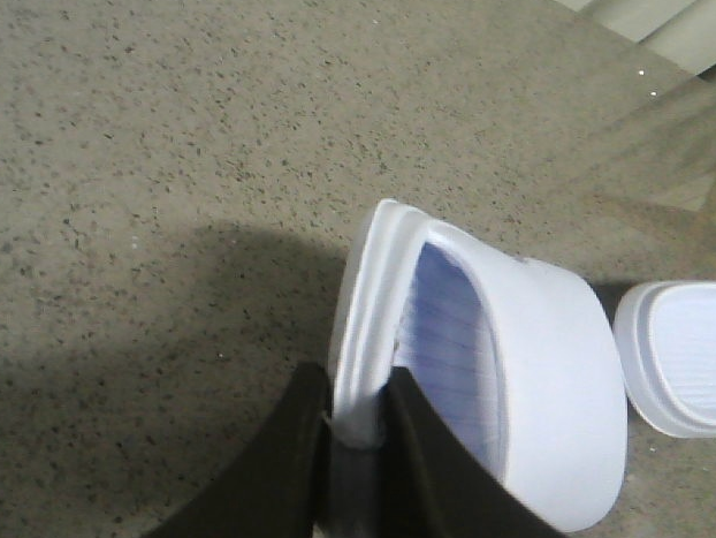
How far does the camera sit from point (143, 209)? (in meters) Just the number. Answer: 0.219
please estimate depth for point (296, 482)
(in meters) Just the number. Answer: 0.074
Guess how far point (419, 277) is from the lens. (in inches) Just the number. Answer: 6.0
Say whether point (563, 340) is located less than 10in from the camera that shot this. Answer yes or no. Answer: Yes
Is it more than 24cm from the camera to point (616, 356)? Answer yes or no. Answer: No
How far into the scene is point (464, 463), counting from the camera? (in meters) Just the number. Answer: 0.081
